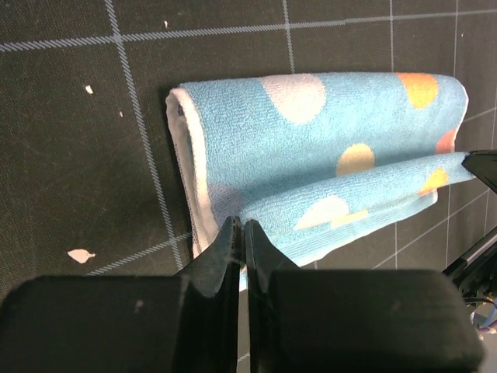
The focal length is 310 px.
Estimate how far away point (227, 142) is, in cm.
15.2
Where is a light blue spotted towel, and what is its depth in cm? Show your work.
Location: (328, 158)
Edges: (315, 74), (326, 253)
Apparent size = sqrt((326 - 315)**2 + (253 - 74)**2) = 179 px
Real size ~ 12.8 cm
Depth = focal length * real size / apparent size = 310 * 12.8 / 179 = 22.2 cm
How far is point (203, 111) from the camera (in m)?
0.143
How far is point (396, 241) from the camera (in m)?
0.306
